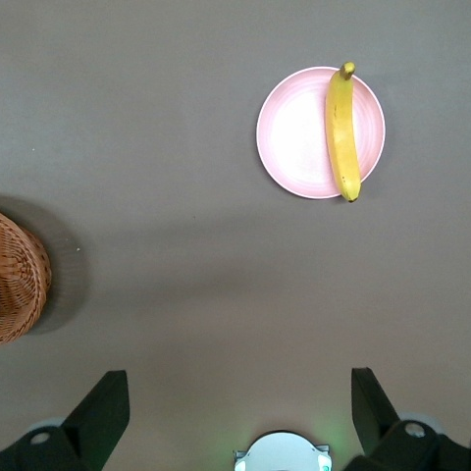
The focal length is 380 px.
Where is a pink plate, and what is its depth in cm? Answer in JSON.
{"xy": [289, 127], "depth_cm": 59.9}
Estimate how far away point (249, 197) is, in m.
0.632
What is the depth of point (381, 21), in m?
0.568
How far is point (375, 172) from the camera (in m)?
0.618
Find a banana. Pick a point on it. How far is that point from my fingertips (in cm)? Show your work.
Where the fingertips would meet: at (240, 375), depth ~ 16.4 cm
Banana: at (340, 132), depth ~ 56.1 cm
Forward = object depth - fingertip depth = 56.1 - 16.4 = 39.7 cm
Right of the fingertips ~ 12.1 cm
Down from the fingertips ~ -21.4 cm
Total distance = sqrt(forward**2 + right**2 + down**2) = sqrt(39.7**2 + 12.1**2 + (-21.4)**2) = 46.7 cm
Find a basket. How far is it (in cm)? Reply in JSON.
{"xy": [9, 255], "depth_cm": 65.0}
